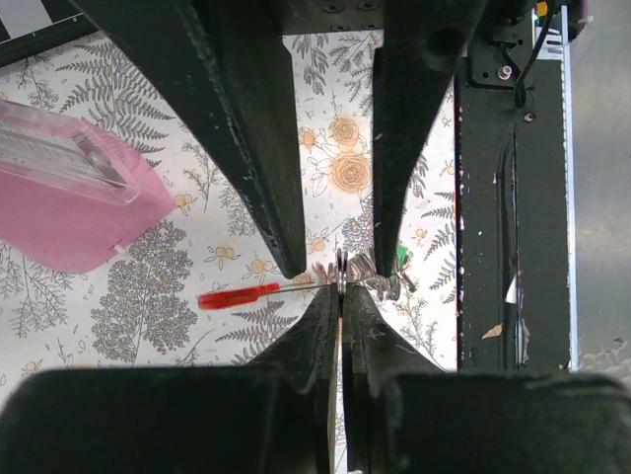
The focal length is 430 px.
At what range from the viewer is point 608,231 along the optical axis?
0.430 meters

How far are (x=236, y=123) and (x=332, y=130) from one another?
33.8cm

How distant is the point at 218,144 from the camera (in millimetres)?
100

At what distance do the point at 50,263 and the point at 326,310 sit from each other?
305mm

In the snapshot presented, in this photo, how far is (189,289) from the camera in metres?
0.400

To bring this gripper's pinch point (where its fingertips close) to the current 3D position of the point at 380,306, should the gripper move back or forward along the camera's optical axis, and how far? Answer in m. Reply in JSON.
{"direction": "forward", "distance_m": 0.261}

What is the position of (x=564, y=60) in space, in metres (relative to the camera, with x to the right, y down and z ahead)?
(0.273, -0.194, 0.442)

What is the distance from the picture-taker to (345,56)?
42.8cm

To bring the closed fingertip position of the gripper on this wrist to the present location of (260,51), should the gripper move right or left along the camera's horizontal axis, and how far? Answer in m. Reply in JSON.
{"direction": "left", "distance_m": 0.024}

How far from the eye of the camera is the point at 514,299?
41.7cm

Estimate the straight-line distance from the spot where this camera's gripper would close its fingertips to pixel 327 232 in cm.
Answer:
26.5

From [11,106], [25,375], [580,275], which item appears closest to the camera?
[11,106]

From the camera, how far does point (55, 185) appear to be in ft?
0.874

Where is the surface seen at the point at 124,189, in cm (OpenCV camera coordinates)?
(-14.5, -3.7, 33.8)

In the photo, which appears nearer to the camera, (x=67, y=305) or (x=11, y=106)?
(x=11, y=106)

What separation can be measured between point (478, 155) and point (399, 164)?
36.8 cm

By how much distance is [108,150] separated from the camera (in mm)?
340

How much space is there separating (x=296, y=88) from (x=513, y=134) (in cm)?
23.1

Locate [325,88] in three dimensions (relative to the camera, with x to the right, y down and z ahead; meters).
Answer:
(0.011, -0.148, 0.424)

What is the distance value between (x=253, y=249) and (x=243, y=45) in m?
0.320

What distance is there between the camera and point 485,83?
1.400 feet

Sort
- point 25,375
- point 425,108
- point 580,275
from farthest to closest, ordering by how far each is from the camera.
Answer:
point 580,275 > point 25,375 > point 425,108

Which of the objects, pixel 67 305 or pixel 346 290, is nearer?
pixel 346 290

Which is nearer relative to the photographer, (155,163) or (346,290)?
(346,290)

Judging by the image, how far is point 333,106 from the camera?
1.389 ft

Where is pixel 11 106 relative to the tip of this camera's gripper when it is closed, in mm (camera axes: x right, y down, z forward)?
(-188, -97, 114)

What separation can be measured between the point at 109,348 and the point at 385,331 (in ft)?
1.195
